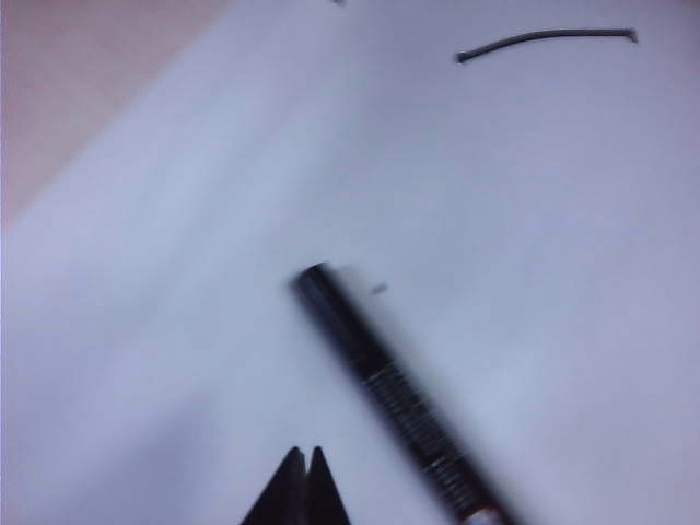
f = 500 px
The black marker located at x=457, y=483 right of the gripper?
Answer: yep
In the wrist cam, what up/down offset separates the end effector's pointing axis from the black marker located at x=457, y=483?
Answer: Target offset 6.2 cm down.
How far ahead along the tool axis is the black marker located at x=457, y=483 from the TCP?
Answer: Estimated 3.7 cm.
